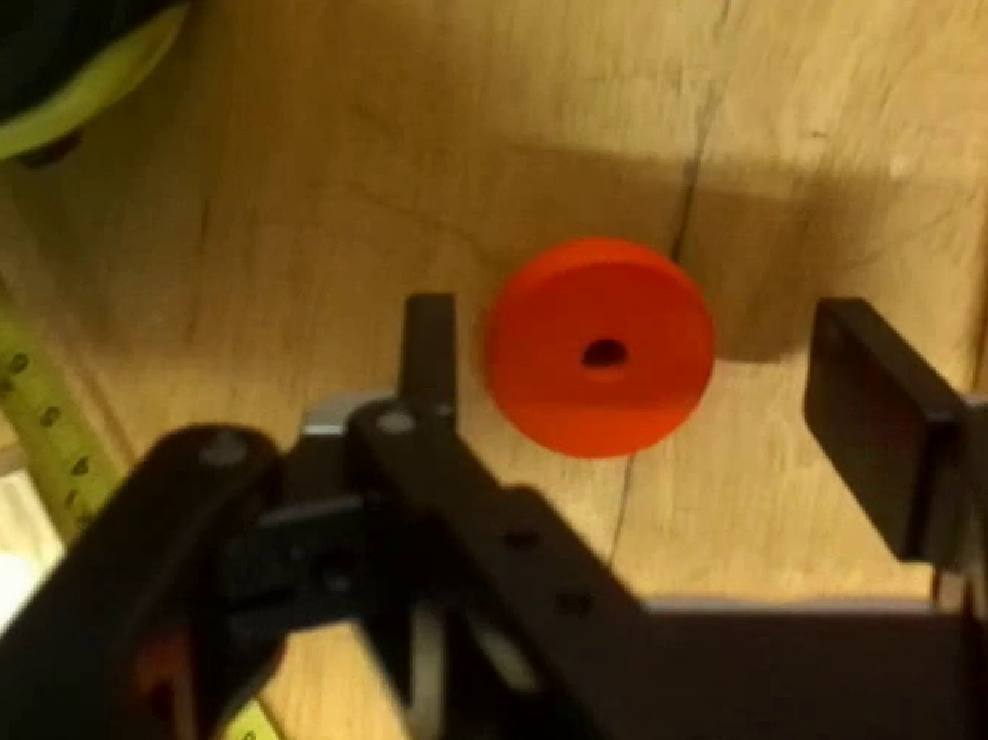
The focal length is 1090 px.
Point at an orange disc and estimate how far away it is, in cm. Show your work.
Location: (598, 355)
Endpoints: (486, 348), (713, 348)
Apparent size = 713 − 486 = 227 px
Actual size ≈ 3.5 cm
Distance = focal length × actual size ÷ apparent size = 1090 × 3.5 ÷ 227 = 16.8 cm
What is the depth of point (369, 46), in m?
0.168
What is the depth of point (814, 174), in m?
0.176
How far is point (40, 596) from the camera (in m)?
0.094
